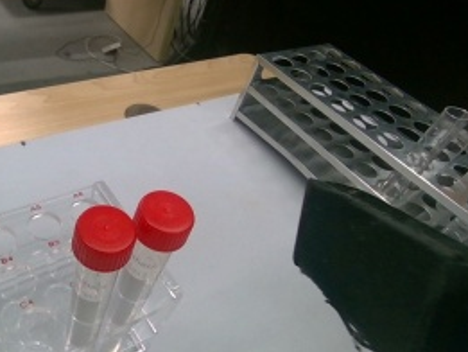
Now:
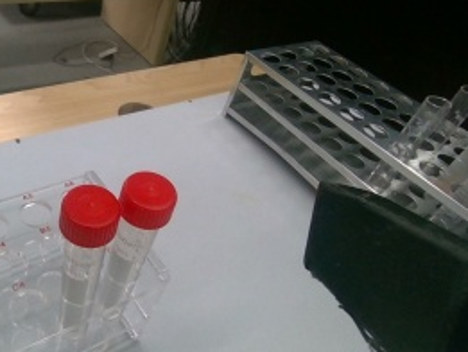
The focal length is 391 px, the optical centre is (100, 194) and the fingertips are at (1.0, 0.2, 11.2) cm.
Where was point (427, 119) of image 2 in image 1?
[444, 129]
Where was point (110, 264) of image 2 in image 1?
[121, 282]
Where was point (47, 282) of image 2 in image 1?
[55, 294]
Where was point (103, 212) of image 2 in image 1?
[118, 236]
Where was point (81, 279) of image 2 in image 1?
[92, 300]
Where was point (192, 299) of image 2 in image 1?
[201, 311]
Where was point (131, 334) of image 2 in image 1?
[140, 349]
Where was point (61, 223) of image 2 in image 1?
[74, 245]
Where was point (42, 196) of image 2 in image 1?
[50, 207]
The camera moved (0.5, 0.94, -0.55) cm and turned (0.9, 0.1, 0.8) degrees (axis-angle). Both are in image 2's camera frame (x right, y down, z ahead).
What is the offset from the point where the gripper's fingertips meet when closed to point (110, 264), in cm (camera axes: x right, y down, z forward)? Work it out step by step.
In image 1: (121, 282)
Lens distortion: small
With the camera's turn undone = (121, 282) rotated by (-0.9, -0.1, -0.8) degrees = (122, 288)
Disparity in y = 288 − 264 = 24 px
Pixels from centre = 288 − 194 = 94 px
Depth = (focal length × move down − pixels from centre × move ahead) ÷ disparity = (391 × 0.94 − 94 × (-0.55)) ÷ 24 = (367.54 − (-51.7)) ÷ 24 = 419.24 ÷ 24 = 17.5 cm
Right of the camera = (x − centre x) × depth ÷ focal length = (110 − 100) × 17.5 ÷ 391 = 0.4 cm
Down from the camera = (y − centre y) × depth ÷ focal length = (264 − 194) × 17.5 ÷ 391 = 3.1 cm
Offset = (right, down, depth) − fingertips = (0.4, 3.1, 17.5) − (1.0, 0.2, 11.2) = (-0.6, 2.9, 6.3) cm
Would closing now pinch that exact spot? no
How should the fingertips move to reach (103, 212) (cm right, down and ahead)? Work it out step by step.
In image 1: (118, 236)
Lens distortion: small
With the camera's turn undone = (118, 236) rotated by (-0.9, -0.1, -0.8) degrees = (118, 242)
Disparity in y = 242 − 212 = 30 px
Pixels from centre = 242 − 194 = 48 px
Depth = (focal length × move down − pixels from centre × move ahead) ÷ disparity = (391 × 0.94 − 48 × (-0.55)) ÷ 30 = (367.54 − (-26.4)) ÷ 30 = 393.94 ÷ 30 = 13.1 cm
Right of the camera = (x − centre x) × depth ÷ focal length = (103 − 100) × 13.1 ÷ 391 = 0.1 cm
Down from the camera = (y − centre y) × depth ÷ focal length = (212 − 194) × 13.1 ÷ 391 = 0.6 cm
Offset = (right, down, depth) − fingertips = (0.1, 0.6, 13.1) − (1.0, 0.2, 11.2) = (-0.9, 0.4, 1.9) cm
Would closing now pinch that exact spot? no
